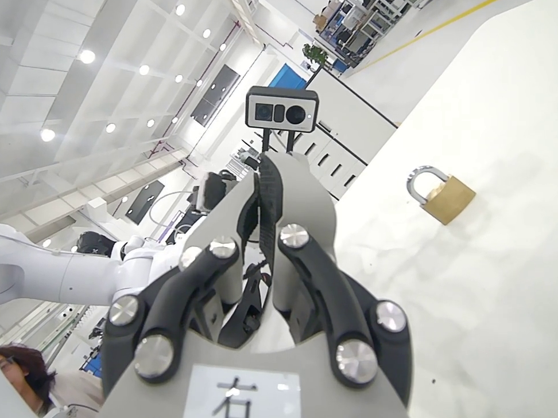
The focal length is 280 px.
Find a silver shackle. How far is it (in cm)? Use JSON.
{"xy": [441, 175], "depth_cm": 28.7}
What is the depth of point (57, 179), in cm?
471.2
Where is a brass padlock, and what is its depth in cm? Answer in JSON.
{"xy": [451, 196], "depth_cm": 27.4}
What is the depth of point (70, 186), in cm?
511.2
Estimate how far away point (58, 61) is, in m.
3.34
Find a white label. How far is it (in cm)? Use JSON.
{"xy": [229, 402], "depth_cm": 5.0}
